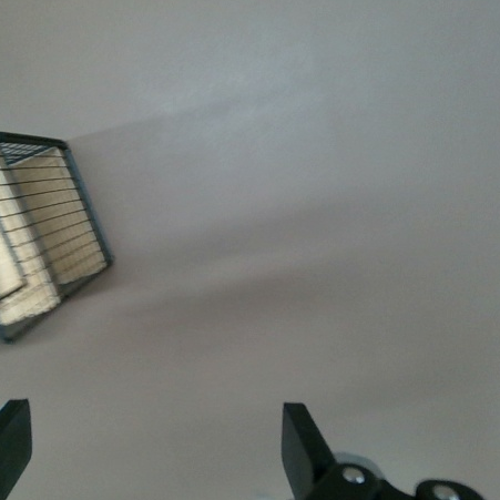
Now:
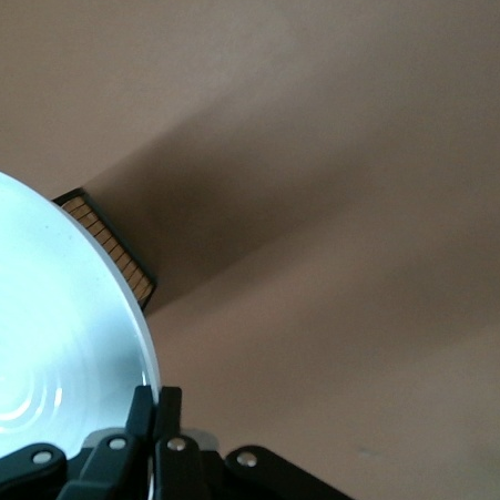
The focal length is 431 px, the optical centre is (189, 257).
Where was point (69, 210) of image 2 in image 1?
[46, 155]
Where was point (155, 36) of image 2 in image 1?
[189, 18]
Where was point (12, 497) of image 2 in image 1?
on the gripper
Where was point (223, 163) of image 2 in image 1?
[215, 160]
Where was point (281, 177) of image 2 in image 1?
[265, 192]
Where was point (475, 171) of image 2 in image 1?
[439, 239]
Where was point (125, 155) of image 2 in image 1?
[121, 122]
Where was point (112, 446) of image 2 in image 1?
on the gripper
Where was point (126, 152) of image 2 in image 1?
[124, 119]
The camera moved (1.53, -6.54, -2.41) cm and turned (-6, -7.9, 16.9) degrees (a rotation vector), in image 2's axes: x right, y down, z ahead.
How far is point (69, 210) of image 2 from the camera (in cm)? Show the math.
Match in image 1: (46, 155)
Lens distortion: small
Without the rotation = (46, 155) rotated by (6, 7.9, -16.9) degrees = (77, 149)
Shift in y = 149 − 210 = -61 px
Pixels from centre = 149 − 257 = -108 px
Depth = (focal length × move down − pixels from centre × move ahead) ÷ shift = (431 × (-6.54) − (-108) × (-2.41)) ÷ (-61) = (-2818.74 − 260.28) ÷ (-61) = -3079.02 ÷ (-61) = 50.5 cm
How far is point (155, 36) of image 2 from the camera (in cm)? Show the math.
Match in image 1: (189, 18)
Lens distortion: small
Without the rotation = (189, 18) rotated by (6, 7.9, -16.9) degrees = (169, -41)
Shift in y = -41 − 36 = -77 px
Pixels from centre = -41 − 257 = -298 px
Depth = (focal length × move down − pixels from centre × move ahead) ÷ shift = (431 × (-6.54) − (-298) × (-2.41)) ÷ (-77) = (-2818.74 − 718.18) ÷ (-77) = -3536.92 ÷ (-77) = 45.9 cm
